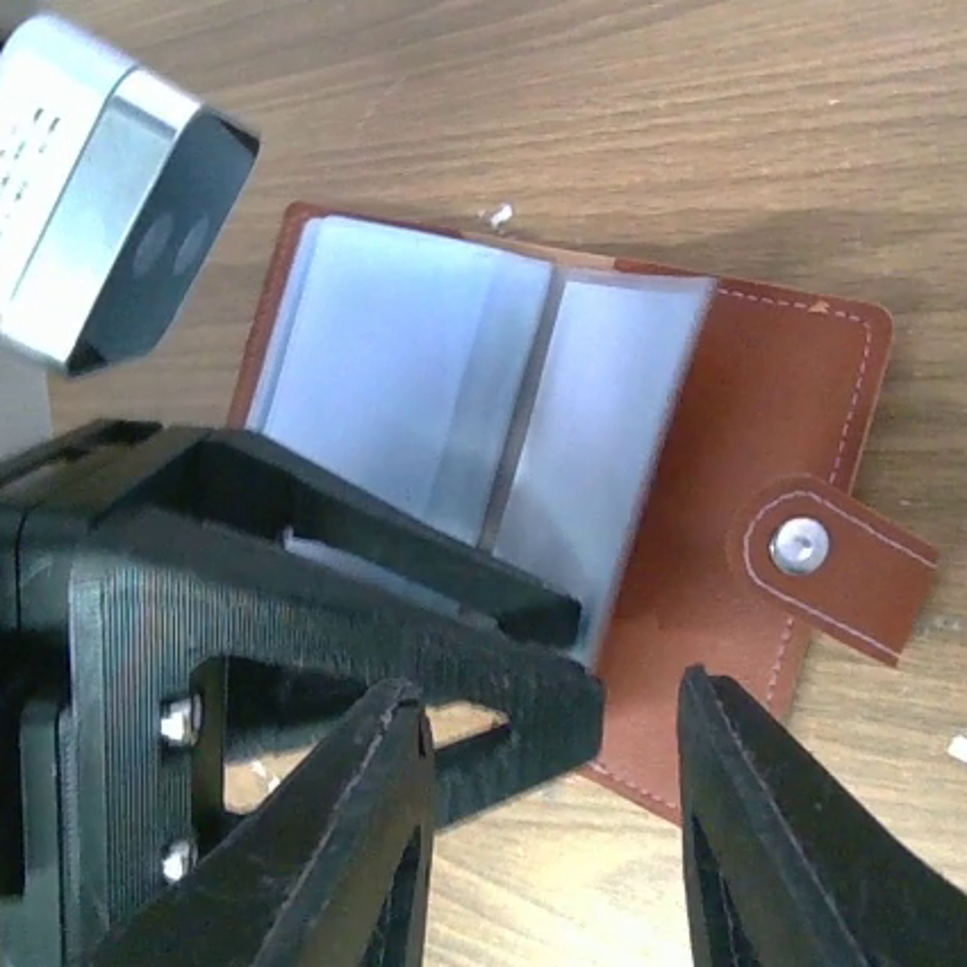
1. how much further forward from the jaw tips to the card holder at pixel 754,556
5.2 cm
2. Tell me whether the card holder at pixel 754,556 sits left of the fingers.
nope
